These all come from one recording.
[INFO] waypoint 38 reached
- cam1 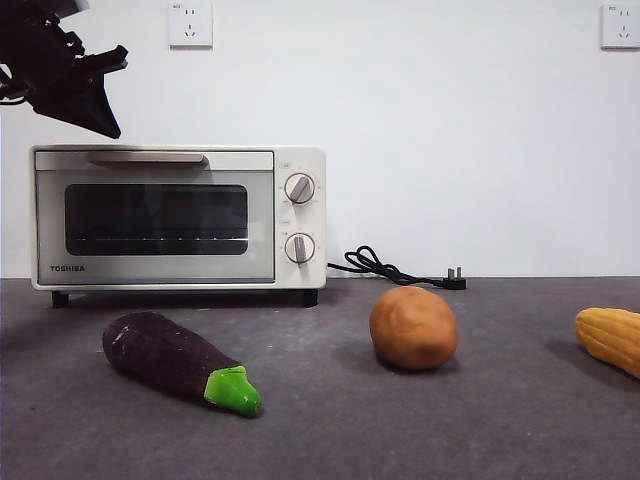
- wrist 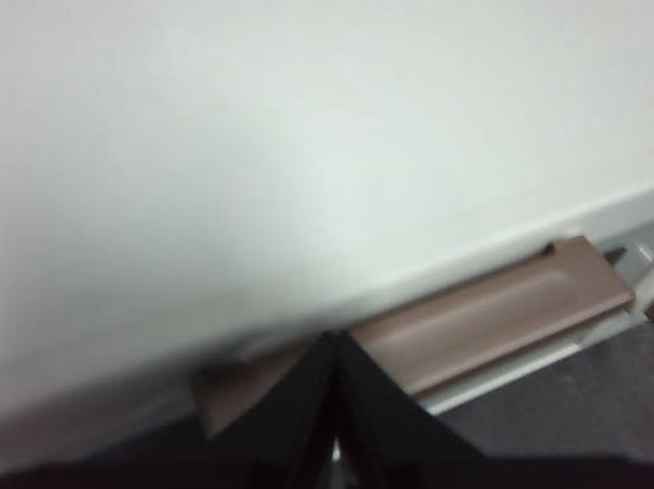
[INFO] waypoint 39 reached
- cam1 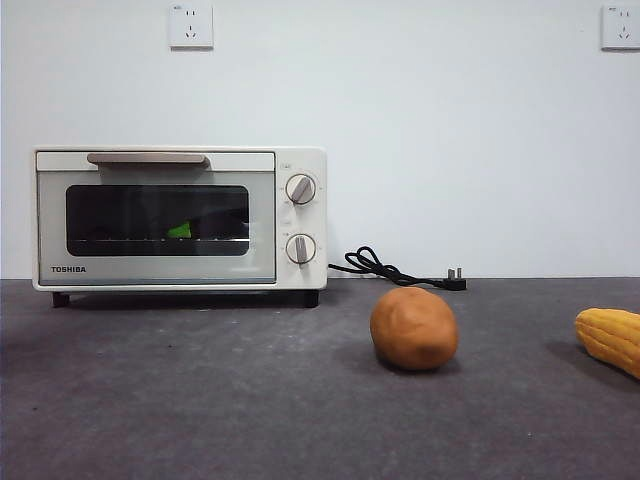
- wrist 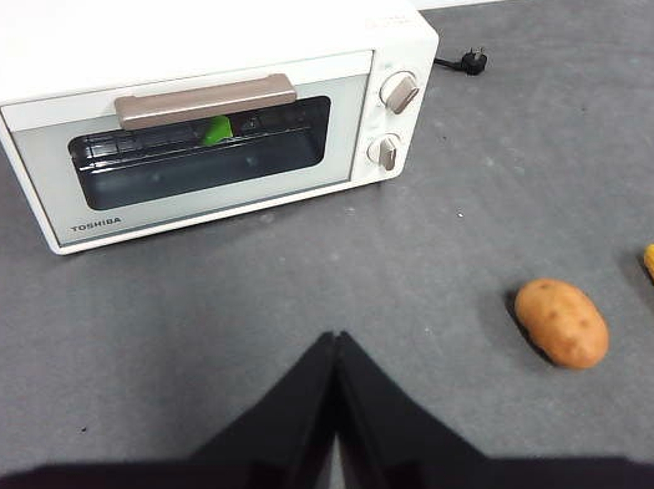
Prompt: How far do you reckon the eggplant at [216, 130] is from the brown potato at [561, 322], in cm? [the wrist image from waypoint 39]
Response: 35 centimeters

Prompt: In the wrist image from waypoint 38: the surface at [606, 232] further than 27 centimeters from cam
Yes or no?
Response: No

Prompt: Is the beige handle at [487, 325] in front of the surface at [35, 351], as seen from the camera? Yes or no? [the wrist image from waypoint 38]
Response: No

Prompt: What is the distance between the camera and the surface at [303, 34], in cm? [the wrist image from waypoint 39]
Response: 47 centimeters

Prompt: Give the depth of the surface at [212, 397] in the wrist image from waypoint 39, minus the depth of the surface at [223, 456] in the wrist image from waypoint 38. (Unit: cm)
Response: 41 centimeters

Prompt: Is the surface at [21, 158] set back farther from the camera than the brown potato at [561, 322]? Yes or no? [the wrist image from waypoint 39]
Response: No

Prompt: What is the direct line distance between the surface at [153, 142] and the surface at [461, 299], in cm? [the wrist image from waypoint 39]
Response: 33 centimeters

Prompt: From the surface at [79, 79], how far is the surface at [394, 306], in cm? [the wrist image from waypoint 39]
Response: 34 centimeters

